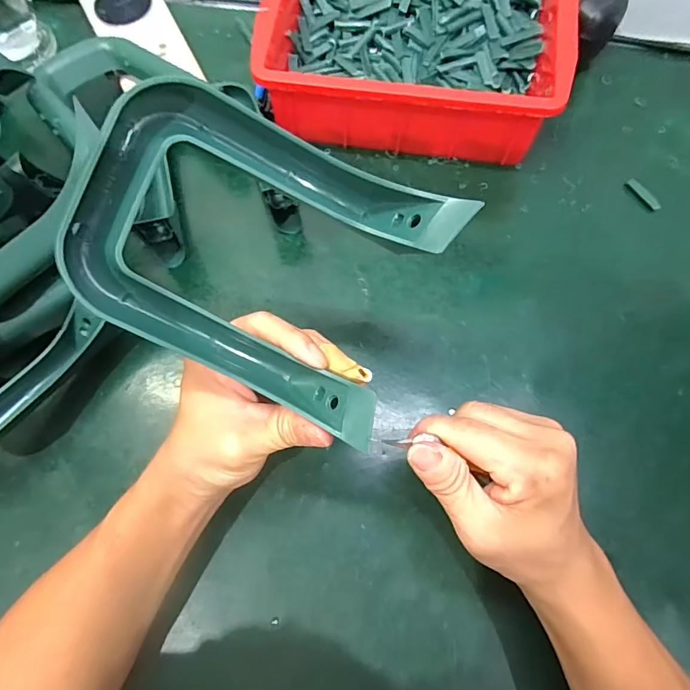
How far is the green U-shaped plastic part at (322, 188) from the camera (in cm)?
21.3
